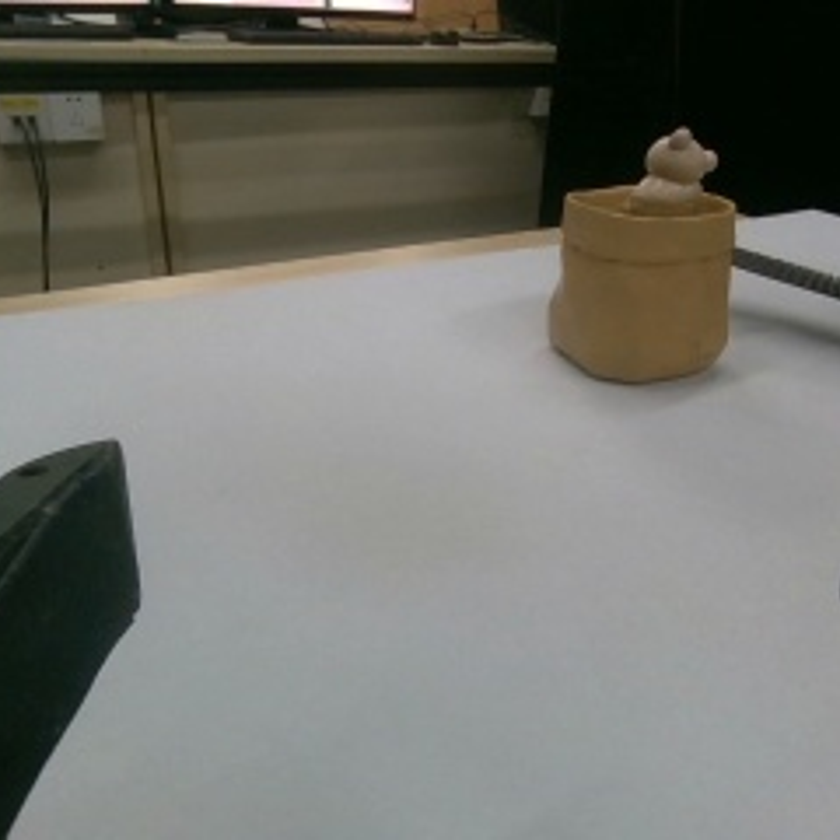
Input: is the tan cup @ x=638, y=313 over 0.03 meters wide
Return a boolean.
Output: True
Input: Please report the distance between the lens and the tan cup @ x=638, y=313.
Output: 0.337 meters.
